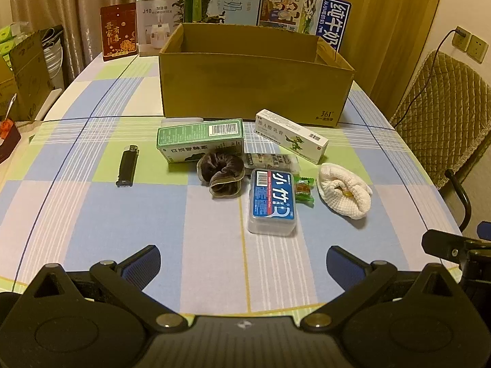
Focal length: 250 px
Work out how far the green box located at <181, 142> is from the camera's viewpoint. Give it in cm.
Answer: about 31.1 cm
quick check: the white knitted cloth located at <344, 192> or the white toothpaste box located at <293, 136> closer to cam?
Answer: the white knitted cloth
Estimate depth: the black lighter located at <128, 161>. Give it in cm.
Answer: about 34.7 cm
